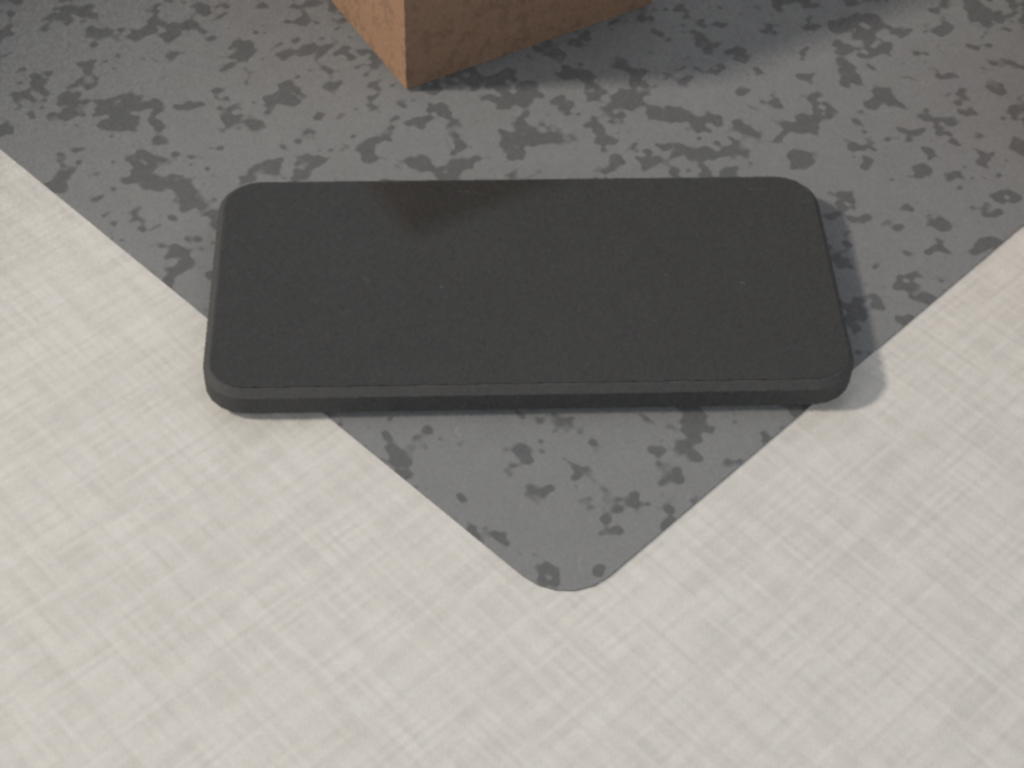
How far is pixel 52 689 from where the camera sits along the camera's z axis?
35.6 cm

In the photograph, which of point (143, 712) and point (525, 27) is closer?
point (143, 712)

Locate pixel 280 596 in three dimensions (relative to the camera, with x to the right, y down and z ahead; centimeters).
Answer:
(-4.8, 4.4, 37.2)

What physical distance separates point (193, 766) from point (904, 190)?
23.4 centimetres

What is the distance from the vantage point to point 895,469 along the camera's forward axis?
399 mm

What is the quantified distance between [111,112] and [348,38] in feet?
0.228

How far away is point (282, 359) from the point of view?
40.5 centimetres

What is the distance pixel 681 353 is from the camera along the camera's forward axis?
40.9cm

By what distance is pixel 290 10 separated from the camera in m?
0.505

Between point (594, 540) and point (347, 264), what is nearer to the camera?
point (594, 540)

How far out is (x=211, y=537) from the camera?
0.382 meters

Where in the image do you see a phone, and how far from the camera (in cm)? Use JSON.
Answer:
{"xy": [523, 296], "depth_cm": 42.0}

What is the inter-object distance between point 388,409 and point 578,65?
13.6 cm

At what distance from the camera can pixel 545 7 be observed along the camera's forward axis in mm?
488

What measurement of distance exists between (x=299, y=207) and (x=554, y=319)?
0.072 meters

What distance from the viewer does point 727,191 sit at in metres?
0.446

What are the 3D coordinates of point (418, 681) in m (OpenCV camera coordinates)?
(-0.019, 0.060, 0.359)
